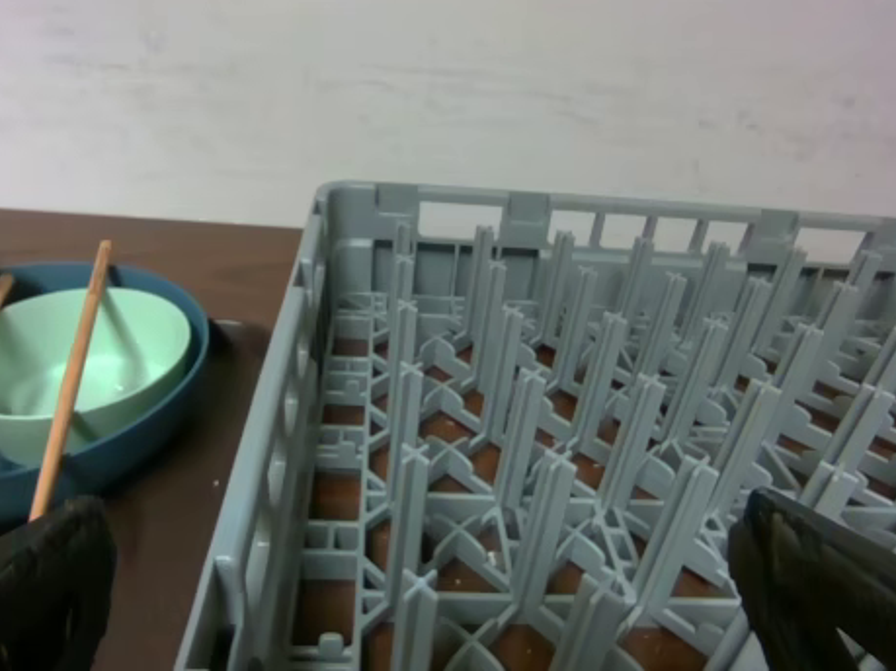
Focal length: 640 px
[request] how much distance between gripper fingers and the mint green bowl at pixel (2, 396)
I need it in inches.
[reply] Roughly 13.2 in.
